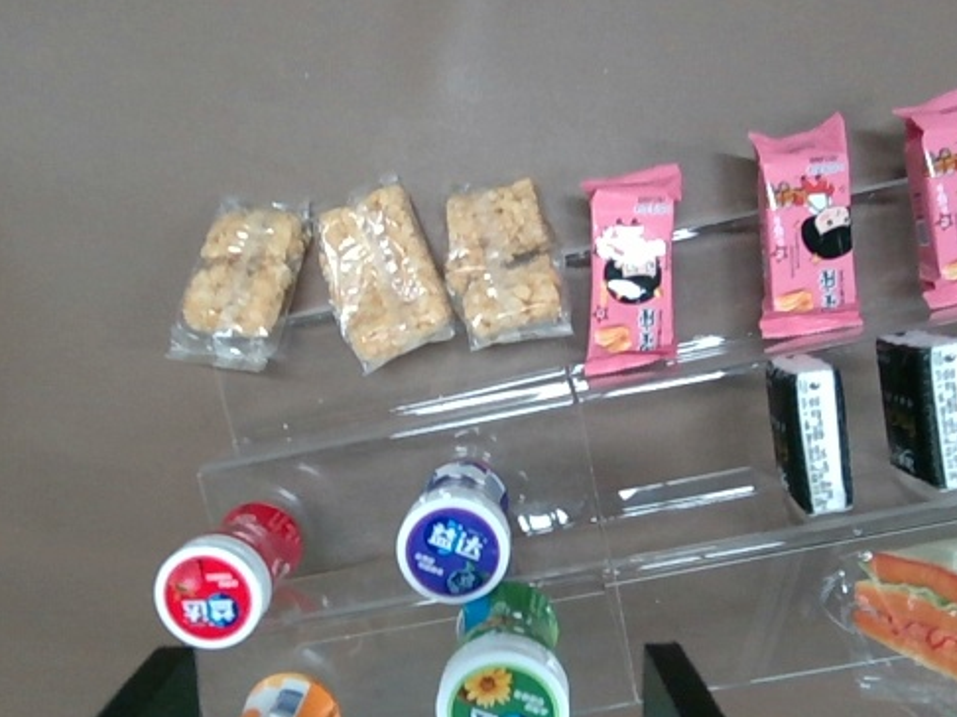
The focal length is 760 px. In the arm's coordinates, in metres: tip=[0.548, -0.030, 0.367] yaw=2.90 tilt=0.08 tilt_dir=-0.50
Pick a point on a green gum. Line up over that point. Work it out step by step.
Green gum: at (507, 690)
Where the gripper would land: (506, 409)
Error right in the image: about 0.009 m
Error up in the image: about -0.083 m
Image right, in the arm's axes = (cos(yaw), sin(yaw)) = (cos(2.90), sin(2.90)) = (-0.971, 0.239)
Image up, in the arm's axes = (-sin(yaw), cos(yaw)) = (-0.239, -0.971)
Move = error right * image right + error up * image up = 0.009 * (-0.971, 0.239) + (-0.083) * (-0.239, -0.971) = (0.011, 0.083) m
Goal = tip + move = (0.548, -0.030) + (0.011, 0.083) = (0.559, 0.053) m
Distance to move = sqrt(0.011^2 + 0.083^2) = 0.084 m
Lined up before the move (within 0.02 m)? 0.084 >= 0.02, so no
